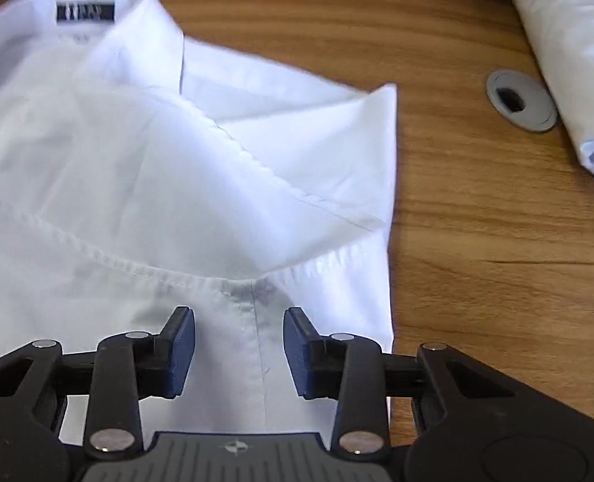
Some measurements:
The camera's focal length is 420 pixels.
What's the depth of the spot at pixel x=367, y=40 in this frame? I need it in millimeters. 273 mm
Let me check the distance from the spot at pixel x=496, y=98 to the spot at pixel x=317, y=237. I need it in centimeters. 18.5 cm
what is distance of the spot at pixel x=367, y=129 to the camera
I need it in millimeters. 209 mm
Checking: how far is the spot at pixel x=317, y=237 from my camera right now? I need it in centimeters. 15.8 cm
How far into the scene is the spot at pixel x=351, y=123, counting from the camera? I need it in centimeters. 21.4 cm
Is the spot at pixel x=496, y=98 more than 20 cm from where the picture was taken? yes
